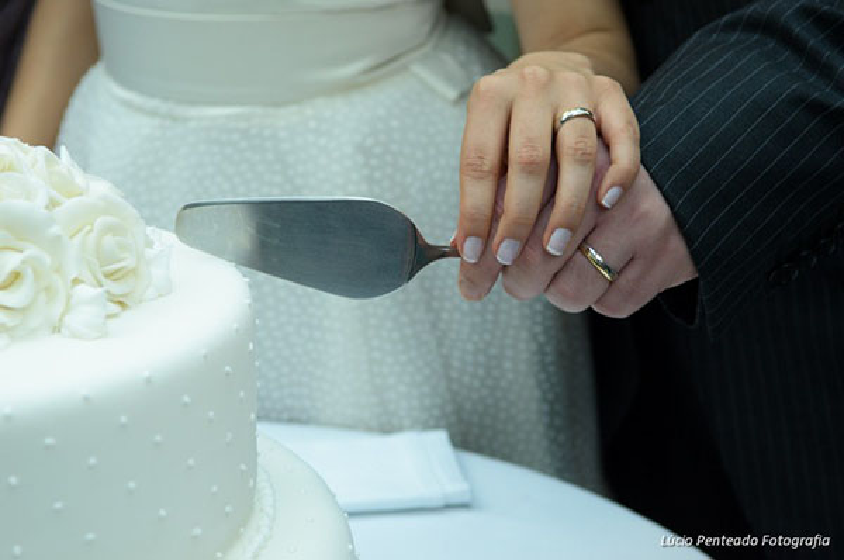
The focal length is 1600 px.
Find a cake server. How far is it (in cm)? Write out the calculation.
Location: (314, 242)
Edges: (176, 223), (455, 256)
Span in the image = sqrt((455 - 176)**2 + (256 - 223)**2) = 281 px
Actual span ~ 16.2 cm
Depth = focal length * actual span / span in the image = 1600 * 16.2 / 281 = 92.2 cm
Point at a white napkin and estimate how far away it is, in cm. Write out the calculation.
Location: (388, 470)
Edges: (283, 442), (464, 479)
Span in the image = sqrt((464 - 283)**2 + (479 - 442)**2) = 185 px
Actual span ~ 12.8 cm
Depth = focal length * actual span / span in the image = 1600 * 12.8 / 185 = 110.7 cm
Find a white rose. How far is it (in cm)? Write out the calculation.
Location: (107, 244)
Edges: (85, 194), (135, 304)
Span in the image = sqrt((135 - 85)**2 + (304 - 194)**2) = 121 px
Actual span ~ 6.1 cm
Depth = focal length * actual span / span in the image = 1600 * 6.1 / 121 = 80.7 cm
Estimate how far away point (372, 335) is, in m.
1.196
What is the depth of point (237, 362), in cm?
82.6
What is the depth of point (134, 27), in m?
1.194
